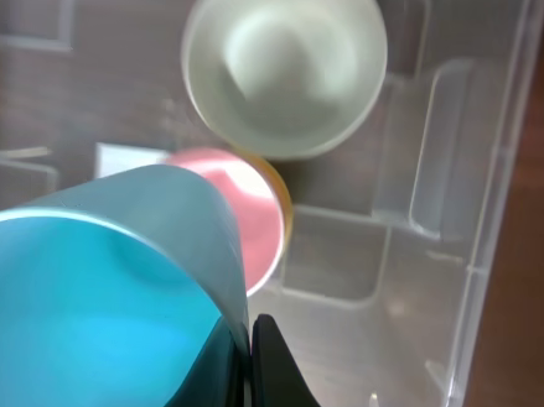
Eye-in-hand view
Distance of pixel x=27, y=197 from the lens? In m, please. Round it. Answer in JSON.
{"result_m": 0.34}

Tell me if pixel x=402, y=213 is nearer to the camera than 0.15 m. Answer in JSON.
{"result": false}

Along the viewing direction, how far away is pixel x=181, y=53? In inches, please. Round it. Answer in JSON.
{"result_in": 12}

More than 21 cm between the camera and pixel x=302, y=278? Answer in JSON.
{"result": true}

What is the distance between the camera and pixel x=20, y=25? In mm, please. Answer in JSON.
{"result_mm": 326}

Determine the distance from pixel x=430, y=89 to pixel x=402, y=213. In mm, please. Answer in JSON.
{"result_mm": 92}

